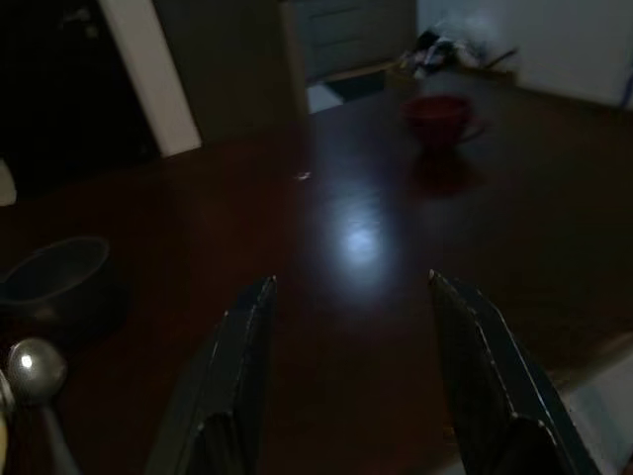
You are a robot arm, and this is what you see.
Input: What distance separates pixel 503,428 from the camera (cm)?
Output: It's about 6.8 centimeters away.
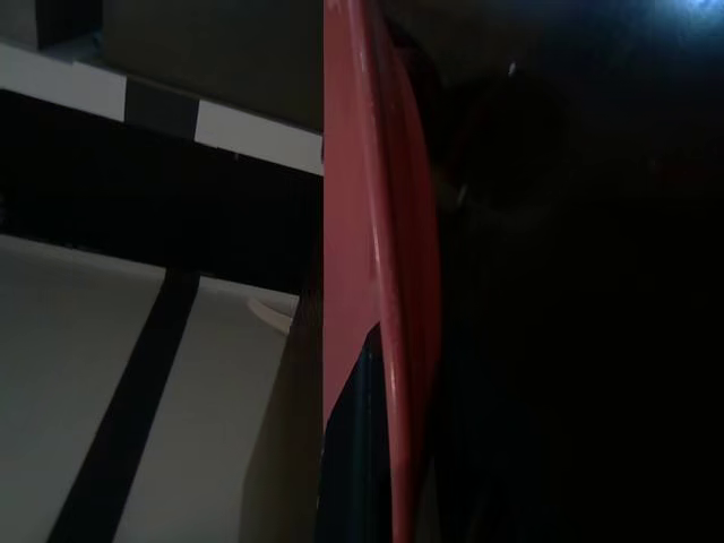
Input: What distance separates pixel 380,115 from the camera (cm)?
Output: It's about 8.2 centimeters away.
